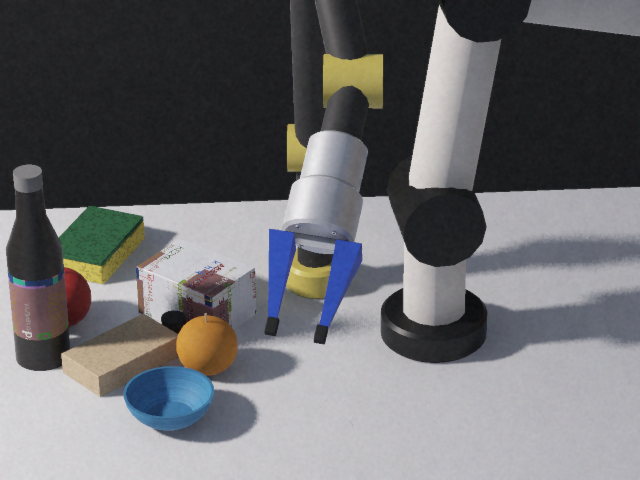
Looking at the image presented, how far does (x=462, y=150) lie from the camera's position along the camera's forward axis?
2.386m

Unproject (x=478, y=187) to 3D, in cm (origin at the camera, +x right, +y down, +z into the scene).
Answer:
(21.6, -7.2, 313.0)

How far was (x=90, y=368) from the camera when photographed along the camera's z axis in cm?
244.3

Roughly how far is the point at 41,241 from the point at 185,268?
0.652 feet

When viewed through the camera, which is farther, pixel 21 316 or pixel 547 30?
pixel 547 30

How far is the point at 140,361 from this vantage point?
2.465 metres

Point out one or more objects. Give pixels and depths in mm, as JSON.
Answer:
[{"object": "box", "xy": [120, 354], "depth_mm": 2465}]

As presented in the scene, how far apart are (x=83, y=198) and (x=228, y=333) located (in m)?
0.704

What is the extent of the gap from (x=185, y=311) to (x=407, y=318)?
0.806 feet

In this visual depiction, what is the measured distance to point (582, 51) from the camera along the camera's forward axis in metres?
3.033

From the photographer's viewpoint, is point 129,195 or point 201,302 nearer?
point 201,302

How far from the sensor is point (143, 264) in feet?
8.385

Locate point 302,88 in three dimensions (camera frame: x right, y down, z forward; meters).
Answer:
(-0.019, -0.162, 2.449)

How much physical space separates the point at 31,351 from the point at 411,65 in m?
0.785

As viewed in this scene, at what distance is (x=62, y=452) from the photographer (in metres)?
2.358

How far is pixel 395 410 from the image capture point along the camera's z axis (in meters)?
2.417

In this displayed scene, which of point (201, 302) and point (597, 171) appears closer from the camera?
point (201, 302)

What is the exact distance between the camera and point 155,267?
2.550m
